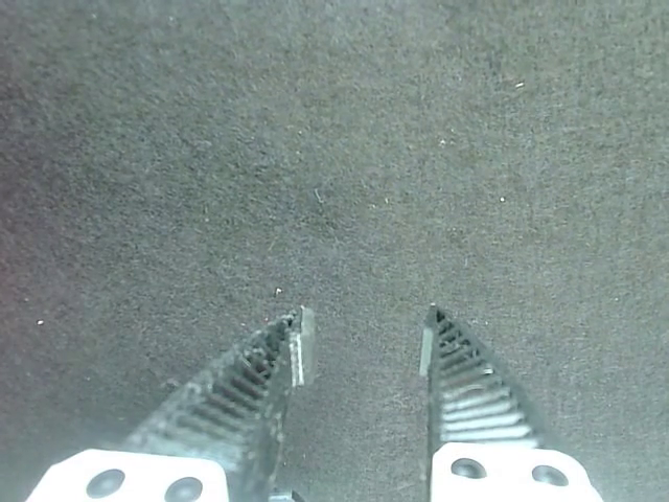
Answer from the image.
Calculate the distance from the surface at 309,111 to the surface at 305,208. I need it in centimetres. 3 centimeters
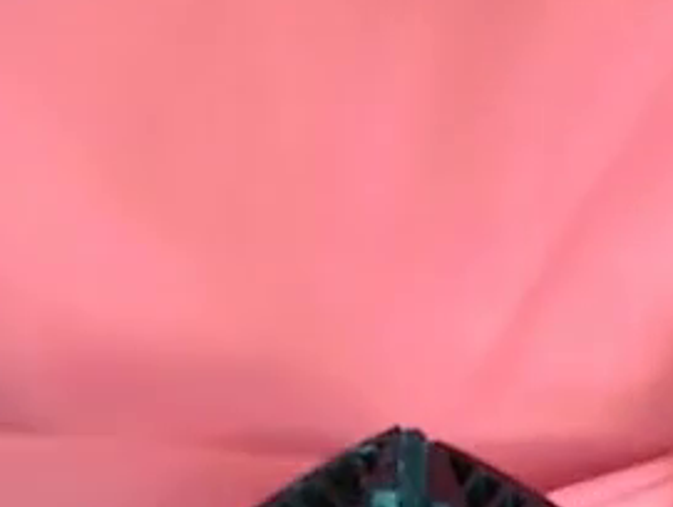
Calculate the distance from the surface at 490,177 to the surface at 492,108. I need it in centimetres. 1 centimeter
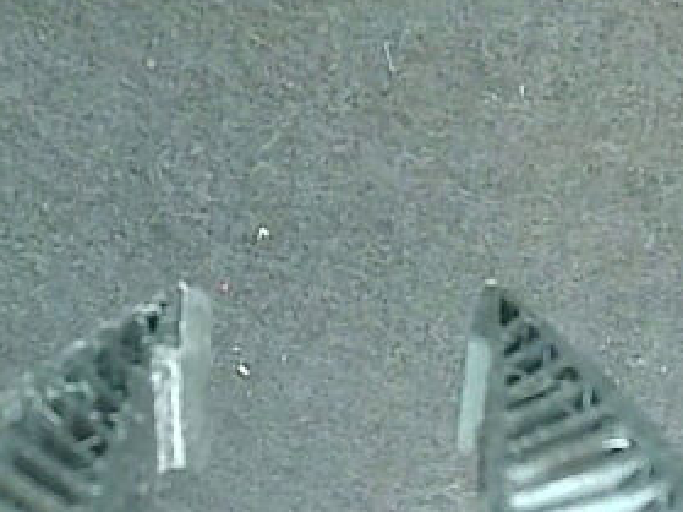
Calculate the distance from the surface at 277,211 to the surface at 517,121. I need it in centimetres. 4 centimeters
